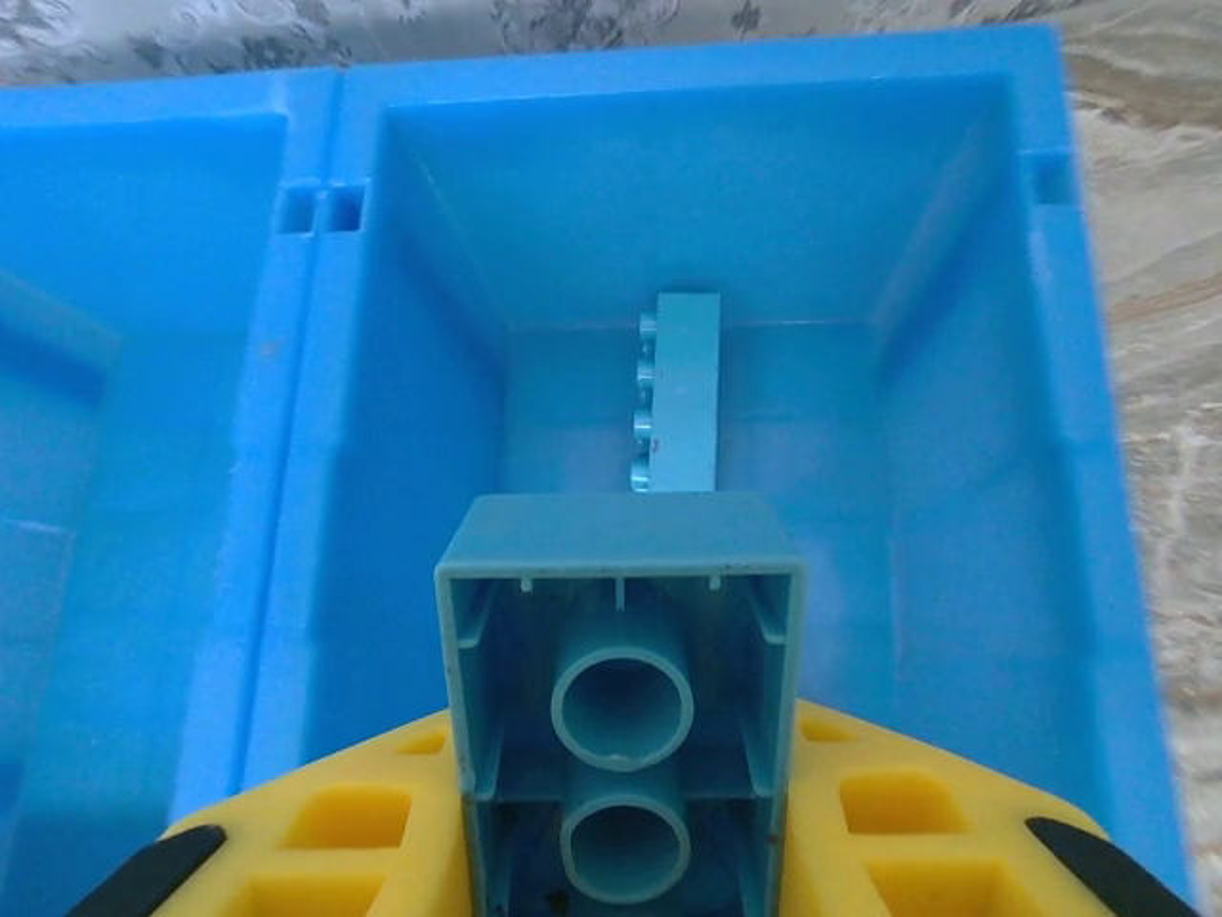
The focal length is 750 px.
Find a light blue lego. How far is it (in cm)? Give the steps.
Pixel: (621, 629)
Edges: (451, 704), (793, 704)
Size in pixels = 793 - 451 = 342 px
Real size: about 2.9 cm
Distance from the camera = focal length * real size / size in pixels = 750 * 2.9 / 342 = 6.4 cm
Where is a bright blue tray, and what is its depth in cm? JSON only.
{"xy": [464, 230], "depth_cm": 20.1}
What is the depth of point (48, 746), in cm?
24.2
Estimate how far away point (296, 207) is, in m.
0.159
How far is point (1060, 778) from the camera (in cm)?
12.6
